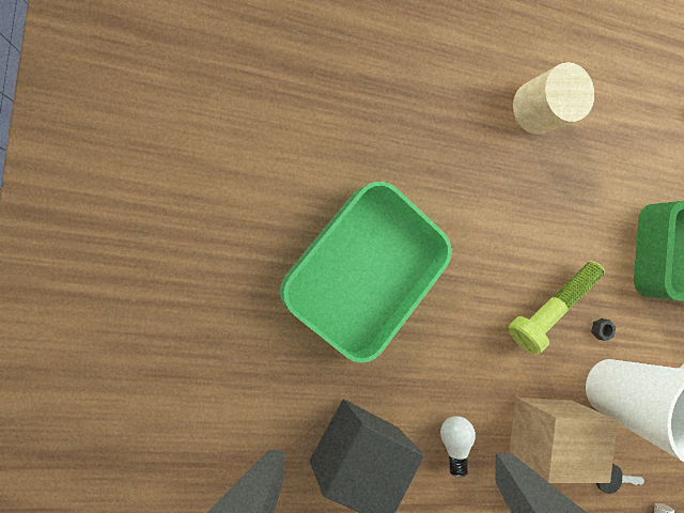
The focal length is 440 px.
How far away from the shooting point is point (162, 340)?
0.29 m

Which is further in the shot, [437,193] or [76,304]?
[437,193]

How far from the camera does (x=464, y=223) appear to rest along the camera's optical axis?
1.148 feet

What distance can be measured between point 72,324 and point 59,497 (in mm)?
110

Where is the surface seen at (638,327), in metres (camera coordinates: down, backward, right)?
(0.063, -0.395, 0.264)

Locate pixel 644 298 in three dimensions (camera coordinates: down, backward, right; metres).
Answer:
(0.038, -0.396, 0.271)

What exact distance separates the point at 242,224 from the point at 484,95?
8.52 inches

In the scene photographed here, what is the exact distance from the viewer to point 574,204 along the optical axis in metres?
0.38

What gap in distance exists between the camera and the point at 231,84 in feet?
1.00

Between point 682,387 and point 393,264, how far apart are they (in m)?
0.21

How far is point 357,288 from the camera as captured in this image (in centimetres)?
32.5

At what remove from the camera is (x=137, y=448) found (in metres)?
0.29

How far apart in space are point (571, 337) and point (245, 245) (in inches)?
11.08

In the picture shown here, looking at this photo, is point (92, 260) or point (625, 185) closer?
point (92, 260)

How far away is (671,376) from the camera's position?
12.45 inches

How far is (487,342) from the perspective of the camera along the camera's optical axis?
0.36 m
